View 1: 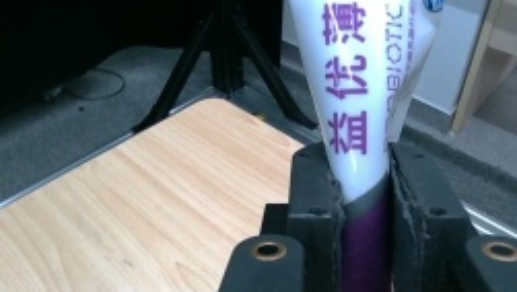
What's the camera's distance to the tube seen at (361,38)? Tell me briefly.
8.3 cm, roughly.
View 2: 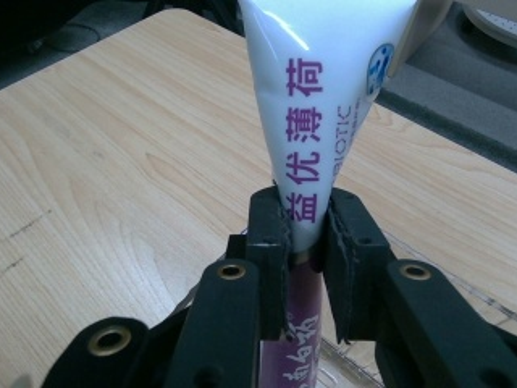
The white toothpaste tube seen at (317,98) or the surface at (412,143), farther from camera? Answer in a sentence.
The surface at (412,143) lies farther out.
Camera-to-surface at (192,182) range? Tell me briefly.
Maybe 27.3 cm.
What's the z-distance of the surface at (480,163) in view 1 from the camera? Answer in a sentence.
Its depth is about 128.0 cm.
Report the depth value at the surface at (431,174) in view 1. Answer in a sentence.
It's about 8.7 cm away.
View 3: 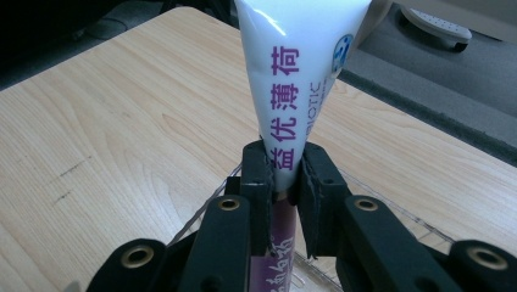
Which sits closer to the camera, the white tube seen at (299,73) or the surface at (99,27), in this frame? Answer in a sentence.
The closer one is the white tube seen at (299,73).
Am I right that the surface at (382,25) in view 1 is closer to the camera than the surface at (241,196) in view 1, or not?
yes
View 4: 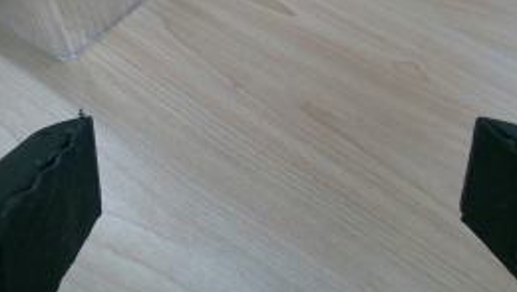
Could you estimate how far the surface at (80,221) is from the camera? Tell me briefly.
Roughly 8.6 cm.
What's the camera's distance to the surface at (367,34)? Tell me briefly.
25.0 cm.
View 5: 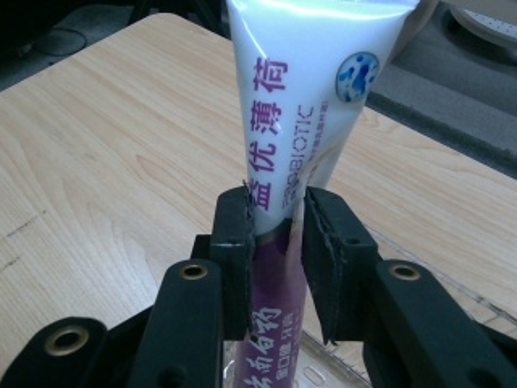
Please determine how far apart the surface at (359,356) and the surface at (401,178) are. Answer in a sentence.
They're about 14.9 cm apart.
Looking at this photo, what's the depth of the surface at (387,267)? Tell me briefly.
7.3 cm from the camera.
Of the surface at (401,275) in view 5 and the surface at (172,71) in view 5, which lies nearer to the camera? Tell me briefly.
the surface at (401,275) in view 5
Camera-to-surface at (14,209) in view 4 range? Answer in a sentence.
It's 6.3 cm away.
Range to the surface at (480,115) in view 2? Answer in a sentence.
That's 119.8 cm.
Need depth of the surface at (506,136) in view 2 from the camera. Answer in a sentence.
It's about 114.3 cm away.
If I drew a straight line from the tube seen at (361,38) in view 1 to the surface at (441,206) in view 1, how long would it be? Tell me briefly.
Around 3.4 cm.
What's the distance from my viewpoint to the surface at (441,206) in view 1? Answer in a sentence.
I'd say 7.5 cm.
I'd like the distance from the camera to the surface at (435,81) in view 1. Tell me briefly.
Somewhere near 135.4 cm.
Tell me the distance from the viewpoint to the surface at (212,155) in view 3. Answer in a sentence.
The surface at (212,155) in view 3 sits about 26.0 cm away.
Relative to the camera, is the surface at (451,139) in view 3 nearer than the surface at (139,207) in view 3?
no
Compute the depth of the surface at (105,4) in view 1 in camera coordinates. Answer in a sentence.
It's roughly 158.2 cm from the lens.
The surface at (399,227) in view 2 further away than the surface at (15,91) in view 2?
no
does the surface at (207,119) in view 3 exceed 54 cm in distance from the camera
no
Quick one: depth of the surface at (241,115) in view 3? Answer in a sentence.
The camera is 29.3 cm from the surface at (241,115) in view 3.
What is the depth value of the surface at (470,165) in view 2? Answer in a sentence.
The surface at (470,165) in view 2 sits about 29.2 cm away.
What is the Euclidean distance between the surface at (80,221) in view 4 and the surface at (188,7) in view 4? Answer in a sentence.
That's roughly 18.5 cm.
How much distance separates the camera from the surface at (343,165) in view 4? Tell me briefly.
20.9 cm, roughly.
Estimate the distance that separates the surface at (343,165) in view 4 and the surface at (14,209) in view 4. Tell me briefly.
About 16.4 cm apart.
